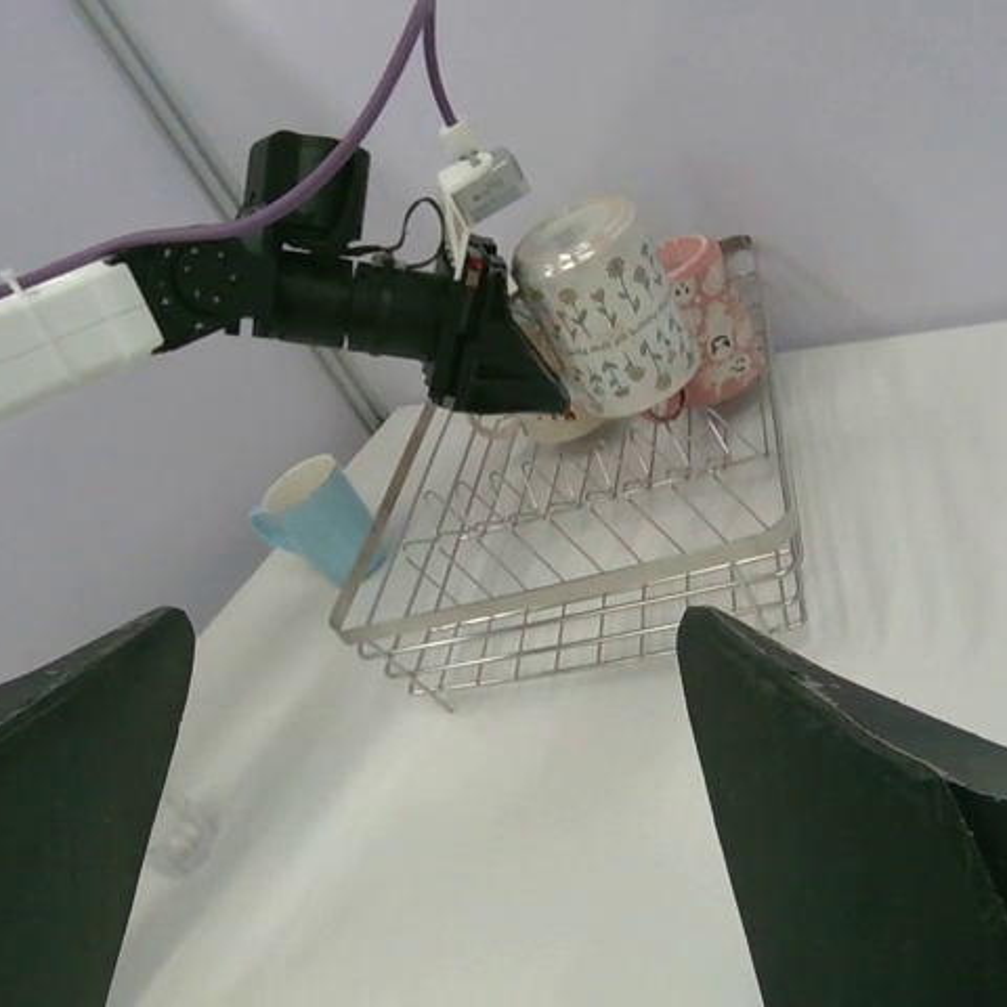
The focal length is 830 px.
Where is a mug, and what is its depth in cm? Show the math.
Pixel: (590, 273)
Endpoints: (561, 212), (651, 406)
Apparent size = √((651 - 561)² + (406 - 212)²) = 214 px
True size ≈ 13.7 cm
Distance = focal length × true size / apparent size = 830 × 13.7 / 214 = 53.1 cm
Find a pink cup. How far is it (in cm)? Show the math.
Pixel: (726, 334)
Endpoints: (704, 406), (715, 241)
Apparent size = √((715 - 704)² + (406 - 241)²) = 165 px
True size ≈ 13.1 cm
Distance = focal length × true size / apparent size = 830 × 13.1 / 165 = 65.9 cm
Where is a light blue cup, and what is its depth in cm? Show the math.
Pixel: (311, 515)
Endpoints: (295, 552), (342, 473)
Apparent size = √((342 - 295)² + (552 - 473)²) = 92 px
True size ≈ 8.9 cm
Distance = focal length × true size / apparent size = 830 × 8.9 / 92 = 80.3 cm
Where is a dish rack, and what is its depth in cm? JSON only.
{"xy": [544, 561], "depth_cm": 66.7}
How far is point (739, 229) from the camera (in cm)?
69.6
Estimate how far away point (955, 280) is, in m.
0.631
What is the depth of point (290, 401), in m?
1.059
